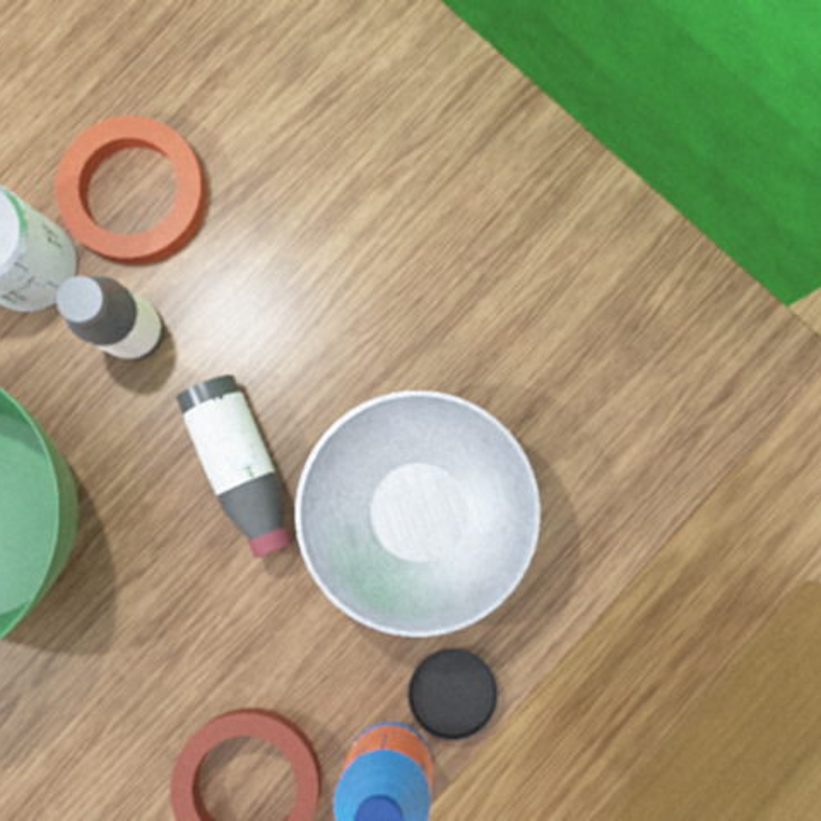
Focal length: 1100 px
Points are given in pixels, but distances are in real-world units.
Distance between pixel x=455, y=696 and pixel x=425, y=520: 133 millimeters
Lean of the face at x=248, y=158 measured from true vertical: 90 deg
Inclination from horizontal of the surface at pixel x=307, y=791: 0 deg
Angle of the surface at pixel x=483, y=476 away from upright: 54 deg
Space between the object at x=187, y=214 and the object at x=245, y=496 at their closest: 110 millimeters
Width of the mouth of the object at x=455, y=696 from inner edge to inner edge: 65 millimeters
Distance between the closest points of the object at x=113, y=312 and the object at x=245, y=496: 44 millimeters
